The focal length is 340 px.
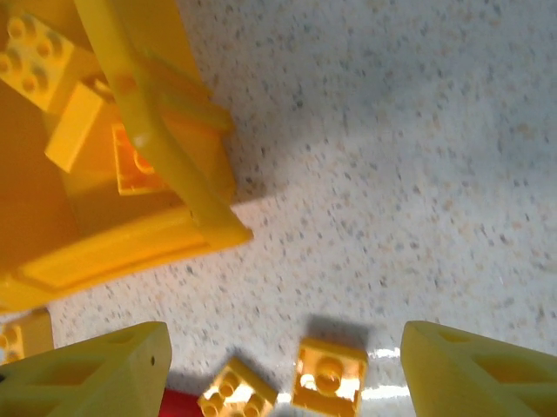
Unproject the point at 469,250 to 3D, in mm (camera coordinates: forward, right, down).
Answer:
(145, 82, 17)

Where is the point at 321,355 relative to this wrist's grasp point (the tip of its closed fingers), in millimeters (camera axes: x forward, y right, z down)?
(65, 18, 32)

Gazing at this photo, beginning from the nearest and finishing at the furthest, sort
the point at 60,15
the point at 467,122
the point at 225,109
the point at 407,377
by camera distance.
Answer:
the point at 407,377 → the point at 467,122 → the point at 225,109 → the point at 60,15

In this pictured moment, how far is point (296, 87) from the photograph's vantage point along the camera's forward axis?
0.16 meters

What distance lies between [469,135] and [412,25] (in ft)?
0.17

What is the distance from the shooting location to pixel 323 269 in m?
0.16

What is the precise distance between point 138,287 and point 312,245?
0.10m

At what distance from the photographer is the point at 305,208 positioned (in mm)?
163

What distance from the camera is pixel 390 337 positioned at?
0.16 metres

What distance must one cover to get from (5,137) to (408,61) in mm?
196

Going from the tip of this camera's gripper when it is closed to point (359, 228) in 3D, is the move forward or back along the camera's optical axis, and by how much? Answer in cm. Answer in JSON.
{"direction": "forward", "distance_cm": 6.4}

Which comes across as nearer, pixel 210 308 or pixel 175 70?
pixel 175 70

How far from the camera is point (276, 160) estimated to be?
0.16m

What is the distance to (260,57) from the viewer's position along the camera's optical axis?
0.526ft

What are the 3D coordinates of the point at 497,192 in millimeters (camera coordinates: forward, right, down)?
(140, 90, -8)

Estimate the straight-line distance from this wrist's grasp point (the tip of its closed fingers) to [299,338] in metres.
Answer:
0.08

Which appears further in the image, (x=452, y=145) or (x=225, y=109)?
(x=225, y=109)

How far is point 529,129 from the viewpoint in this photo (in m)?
0.14

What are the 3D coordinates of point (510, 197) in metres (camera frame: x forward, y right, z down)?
(0.139, 0.095, -0.006)

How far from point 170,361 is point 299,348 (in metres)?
0.08

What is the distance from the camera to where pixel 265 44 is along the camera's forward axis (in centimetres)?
15.9

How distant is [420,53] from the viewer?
0.14m

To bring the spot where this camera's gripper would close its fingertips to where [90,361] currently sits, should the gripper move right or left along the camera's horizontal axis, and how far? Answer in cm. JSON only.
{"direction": "left", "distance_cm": 4.1}

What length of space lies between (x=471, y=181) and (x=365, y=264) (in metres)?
0.06

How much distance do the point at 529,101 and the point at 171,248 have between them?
15.7cm

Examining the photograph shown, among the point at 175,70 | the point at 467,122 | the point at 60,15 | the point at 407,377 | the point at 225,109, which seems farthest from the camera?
the point at 60,15

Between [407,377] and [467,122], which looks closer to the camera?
[407,377]
